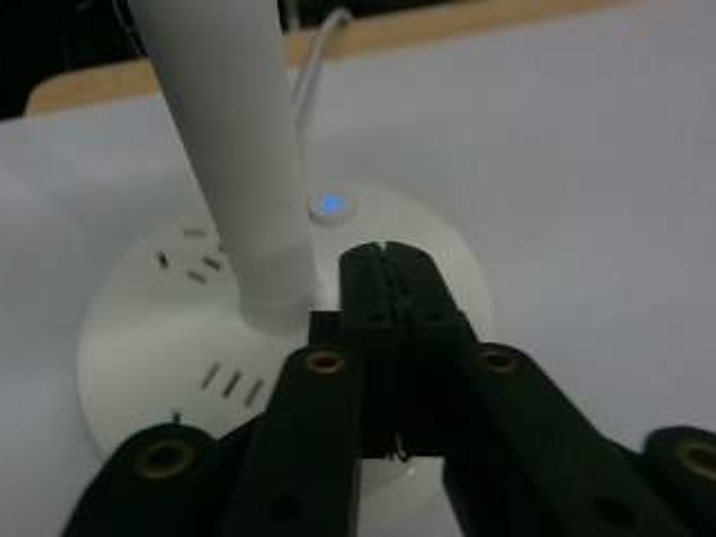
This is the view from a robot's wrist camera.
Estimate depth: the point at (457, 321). 80 mm
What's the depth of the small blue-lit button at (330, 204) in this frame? 161 mm
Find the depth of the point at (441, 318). 81 mm
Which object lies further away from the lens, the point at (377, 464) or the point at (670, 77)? The point at (670, 77)
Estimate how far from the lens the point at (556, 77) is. 271 mm
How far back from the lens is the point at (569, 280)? 178 mm
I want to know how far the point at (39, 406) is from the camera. 151 mm
